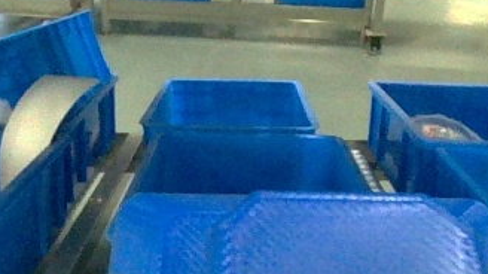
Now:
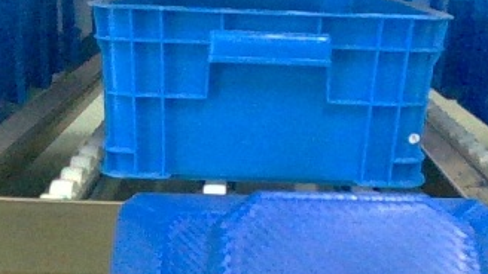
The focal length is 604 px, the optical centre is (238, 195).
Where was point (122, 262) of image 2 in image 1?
on the gripper
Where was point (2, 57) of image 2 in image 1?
[29, 226]
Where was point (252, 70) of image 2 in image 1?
out of view
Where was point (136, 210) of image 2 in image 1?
on the gripper
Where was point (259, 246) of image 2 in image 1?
moved
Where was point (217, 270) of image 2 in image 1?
moved
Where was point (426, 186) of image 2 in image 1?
out of view
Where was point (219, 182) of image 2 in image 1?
out of view
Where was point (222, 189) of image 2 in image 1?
out of view
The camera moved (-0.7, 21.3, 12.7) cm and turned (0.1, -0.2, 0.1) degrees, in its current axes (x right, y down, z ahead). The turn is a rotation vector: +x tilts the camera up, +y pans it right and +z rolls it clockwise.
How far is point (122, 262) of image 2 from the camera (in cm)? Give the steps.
Same point in image 1: it moves with the camera, so can't triangulate
Estimated depth ~ 7.0 cm
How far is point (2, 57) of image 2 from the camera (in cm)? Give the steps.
Same point in image 1: (29, 226)
Lens distortion: small
Corrected for the turn = (29, 226) rotated by (-0.1, 0.2, -0.1) degrees = (31, 227)
Shift in y = 227 - 57 = 170 px
Pixels from centre = 227 - 195 = 32 px
Depth = (focal length * move down - pixels from centre * move ahead) / shift = (604 * 21.3 - 32 * 12.7) / 170 = (12865.2 - 406.4) / 170 = 12458.8 / 170 = 73.3 cm
